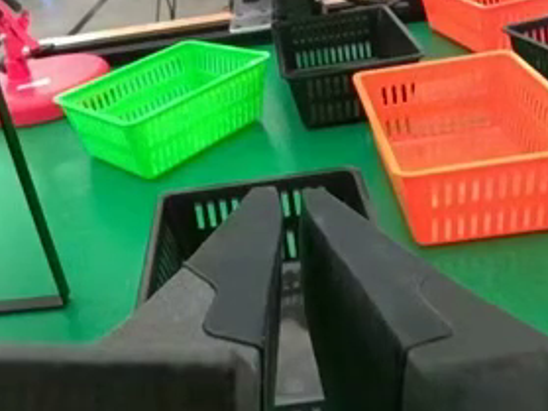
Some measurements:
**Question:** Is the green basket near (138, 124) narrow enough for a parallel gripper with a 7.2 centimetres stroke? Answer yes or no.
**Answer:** No.

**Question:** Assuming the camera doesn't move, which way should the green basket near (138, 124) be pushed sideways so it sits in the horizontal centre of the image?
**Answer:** Right.

